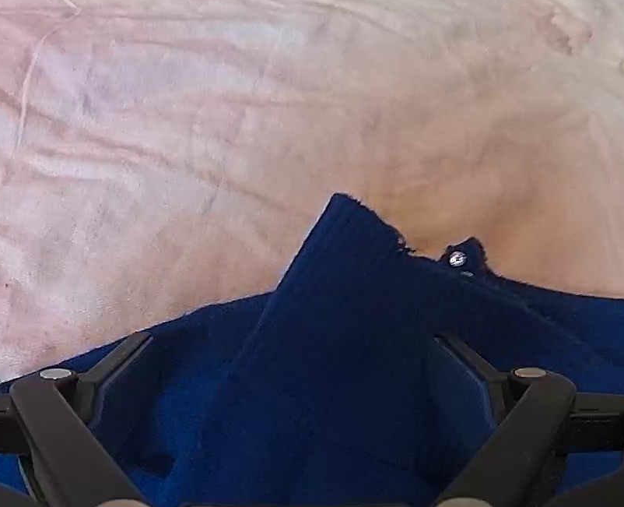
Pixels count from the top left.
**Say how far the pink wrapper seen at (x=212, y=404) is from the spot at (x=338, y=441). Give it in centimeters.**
I can't find the pink wrapper in this picture.

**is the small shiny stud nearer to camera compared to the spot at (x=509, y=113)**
yes

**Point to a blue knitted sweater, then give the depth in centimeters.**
(x=348, y=308), 16.3 cm

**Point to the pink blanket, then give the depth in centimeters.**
(x=145, y=36), 23.7 cm

